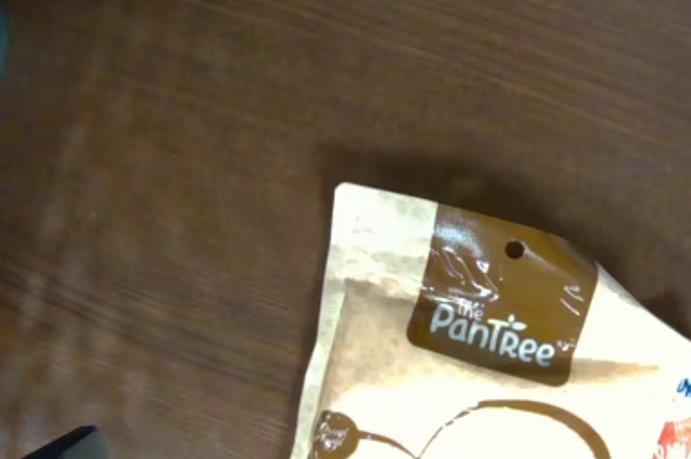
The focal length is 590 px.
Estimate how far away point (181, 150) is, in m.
0.277
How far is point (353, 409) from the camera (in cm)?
25.8
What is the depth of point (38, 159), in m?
0.278
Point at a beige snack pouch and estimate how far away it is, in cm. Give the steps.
Position in the image: (494, 371)
Edges: (306, 378), (653, 448)
Apparent size = sqrt((653 - 306)^2 + (448 - 378)^2) = 354 px
Actual size: about 15.1 cm
Distance = focal length * actual size / apparent size = 590 * 15.1 / 354 = 25.2 cm
